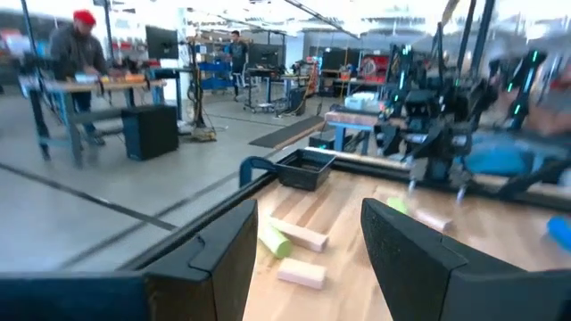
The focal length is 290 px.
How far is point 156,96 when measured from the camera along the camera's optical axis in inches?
140.83

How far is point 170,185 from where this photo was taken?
8.569 feet

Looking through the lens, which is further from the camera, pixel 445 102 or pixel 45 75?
pixel 45 75

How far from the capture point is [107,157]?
10.448 feet

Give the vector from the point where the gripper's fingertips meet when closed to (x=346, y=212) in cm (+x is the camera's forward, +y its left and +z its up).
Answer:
(44.2, -10.3, -7.5)

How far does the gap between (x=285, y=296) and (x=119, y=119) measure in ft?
12.537

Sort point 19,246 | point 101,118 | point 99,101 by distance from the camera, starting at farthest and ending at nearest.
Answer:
point 99,101 → point 101,118 → point 19,246

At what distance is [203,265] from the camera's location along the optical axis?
2.36 inches

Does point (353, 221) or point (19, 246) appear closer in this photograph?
point (353, 221)

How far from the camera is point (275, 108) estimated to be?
16.887ft

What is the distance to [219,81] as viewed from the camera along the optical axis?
496.7 cm

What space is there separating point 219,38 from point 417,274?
209.75 inches

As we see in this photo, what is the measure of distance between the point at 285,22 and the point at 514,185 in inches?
186.08

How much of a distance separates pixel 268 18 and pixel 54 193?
12.758 ft

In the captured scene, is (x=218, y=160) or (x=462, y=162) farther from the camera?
(x=218, y=160)

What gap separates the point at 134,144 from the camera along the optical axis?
3.079 m

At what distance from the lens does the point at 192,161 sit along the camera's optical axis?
3232 millimetres

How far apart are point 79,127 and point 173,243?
340.3 centimetres

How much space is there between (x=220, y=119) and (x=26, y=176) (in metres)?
2.864

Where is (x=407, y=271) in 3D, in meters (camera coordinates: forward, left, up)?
(0.075, -0.031, -0.028)

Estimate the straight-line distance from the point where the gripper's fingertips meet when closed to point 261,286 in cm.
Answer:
28.0

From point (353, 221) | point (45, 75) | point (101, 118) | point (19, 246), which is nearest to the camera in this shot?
point (353, 221)

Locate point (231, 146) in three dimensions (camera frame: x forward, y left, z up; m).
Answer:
(3.833, 0.741, 0.219)

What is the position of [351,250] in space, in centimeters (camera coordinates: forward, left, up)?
(43.9, -9.8, -13.2)

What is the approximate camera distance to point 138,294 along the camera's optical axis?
3.5cm

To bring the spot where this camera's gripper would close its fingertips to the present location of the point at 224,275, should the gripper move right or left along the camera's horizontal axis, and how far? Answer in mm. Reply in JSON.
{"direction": "left", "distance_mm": 24}

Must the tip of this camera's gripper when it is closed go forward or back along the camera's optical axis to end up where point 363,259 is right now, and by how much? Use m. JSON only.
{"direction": "forward", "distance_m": 0.307}
